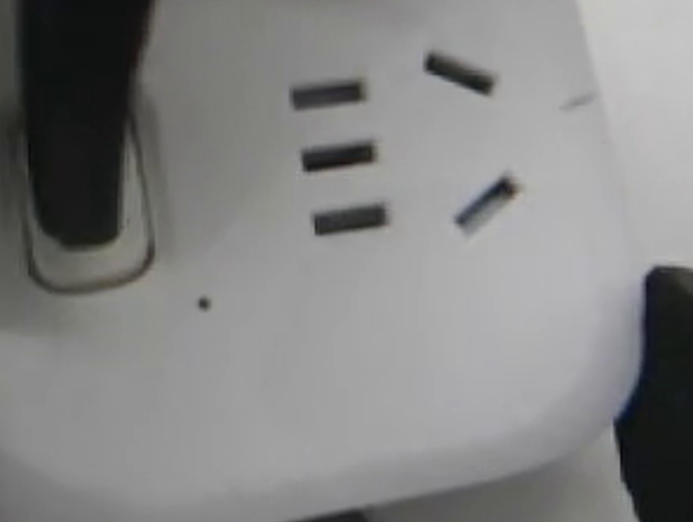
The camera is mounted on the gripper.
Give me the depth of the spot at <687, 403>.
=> Approximately 11 cm
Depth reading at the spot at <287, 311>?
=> Approximately 10 cm
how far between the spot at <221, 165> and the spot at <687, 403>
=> Approximately 5 cm
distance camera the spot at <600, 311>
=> Approximately 11 cm
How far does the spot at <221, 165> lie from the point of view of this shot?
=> Approximately 10 cm
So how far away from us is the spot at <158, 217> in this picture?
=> Approximately 10 cm
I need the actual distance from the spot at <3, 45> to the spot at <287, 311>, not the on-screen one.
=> Approximately 3 cm
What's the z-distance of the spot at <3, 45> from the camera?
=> Approximately 10 cm
